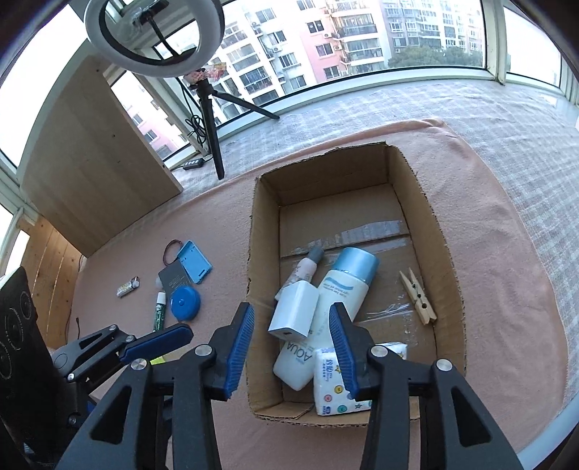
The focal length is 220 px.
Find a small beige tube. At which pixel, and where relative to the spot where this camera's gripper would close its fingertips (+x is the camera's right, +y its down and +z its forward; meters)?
(302, 271), offset (0.011, -0.016, 0.096)

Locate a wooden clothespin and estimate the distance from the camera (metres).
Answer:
(418,297), 0.182 metres

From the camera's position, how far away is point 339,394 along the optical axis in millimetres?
139

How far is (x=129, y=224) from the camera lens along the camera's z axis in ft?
1.588

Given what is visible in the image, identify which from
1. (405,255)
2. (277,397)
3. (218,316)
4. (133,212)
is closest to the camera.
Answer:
(277,397)

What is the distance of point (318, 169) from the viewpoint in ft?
0.816

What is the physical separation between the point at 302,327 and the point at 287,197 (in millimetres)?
171

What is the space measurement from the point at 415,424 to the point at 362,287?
0.150m

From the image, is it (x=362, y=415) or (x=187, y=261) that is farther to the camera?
(x=187, y=261)

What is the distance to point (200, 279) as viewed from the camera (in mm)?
299

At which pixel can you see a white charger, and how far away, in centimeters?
[295, 313], 18.5 centimeters

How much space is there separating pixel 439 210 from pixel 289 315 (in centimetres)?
20.9

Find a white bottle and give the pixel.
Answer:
(326,315)

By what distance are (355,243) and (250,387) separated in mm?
178

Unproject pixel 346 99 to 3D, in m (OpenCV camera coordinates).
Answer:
(0.121, -0.331, 0.395)

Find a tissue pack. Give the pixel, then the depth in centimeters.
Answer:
(335, 383), 14.2 centimeters

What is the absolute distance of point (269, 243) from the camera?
0.818 ft

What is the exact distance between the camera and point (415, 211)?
0.194m

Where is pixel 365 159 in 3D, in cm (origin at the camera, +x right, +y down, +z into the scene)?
(8.6, -10.5, 23.3)

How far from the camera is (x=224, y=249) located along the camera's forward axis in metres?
0.311

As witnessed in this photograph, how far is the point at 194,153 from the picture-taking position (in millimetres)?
489

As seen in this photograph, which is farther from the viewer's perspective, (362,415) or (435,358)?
(435,358)

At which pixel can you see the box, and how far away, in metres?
[449,289], 0.142 metres
